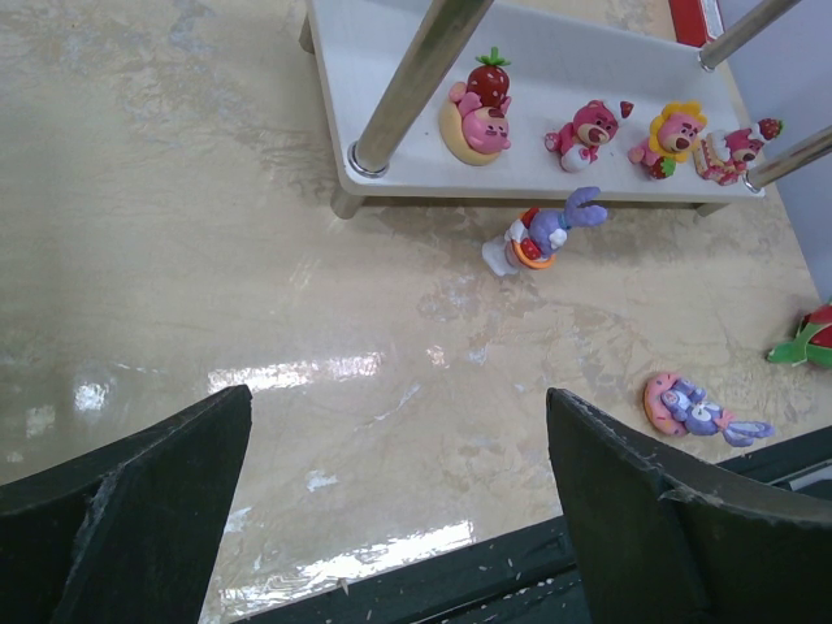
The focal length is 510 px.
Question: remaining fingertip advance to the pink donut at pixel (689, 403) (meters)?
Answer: About 0.170 m.

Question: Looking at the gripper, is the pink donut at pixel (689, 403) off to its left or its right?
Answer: Right.

